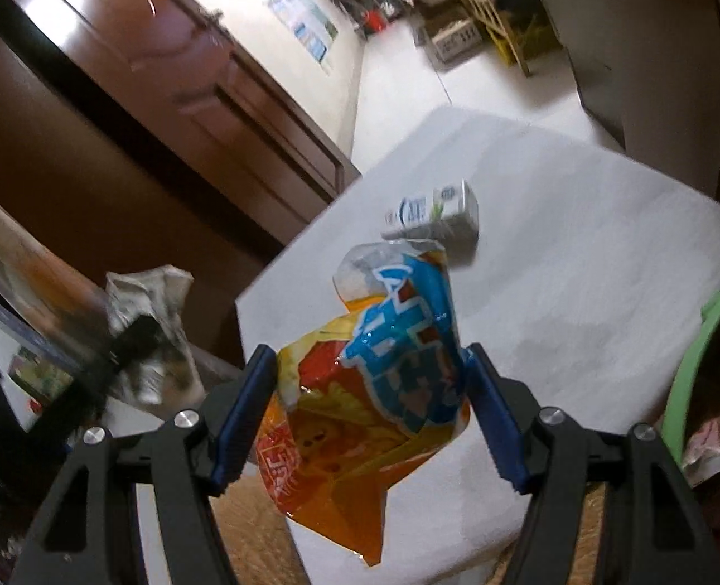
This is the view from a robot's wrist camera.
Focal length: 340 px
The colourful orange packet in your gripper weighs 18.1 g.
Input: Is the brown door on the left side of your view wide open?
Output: No, the brown door looks closed.
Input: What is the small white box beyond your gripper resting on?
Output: The white table
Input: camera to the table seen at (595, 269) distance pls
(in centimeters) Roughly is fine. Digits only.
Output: 25
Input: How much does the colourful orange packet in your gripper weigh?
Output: 18.1 g
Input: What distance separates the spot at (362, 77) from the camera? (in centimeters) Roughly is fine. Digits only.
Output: 242
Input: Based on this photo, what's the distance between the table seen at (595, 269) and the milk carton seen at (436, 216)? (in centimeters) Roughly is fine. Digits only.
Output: 18
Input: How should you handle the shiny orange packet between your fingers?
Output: Grip it gently but securely, so the thin wrapper doesn't tear or slip and the contents aren't crushed.
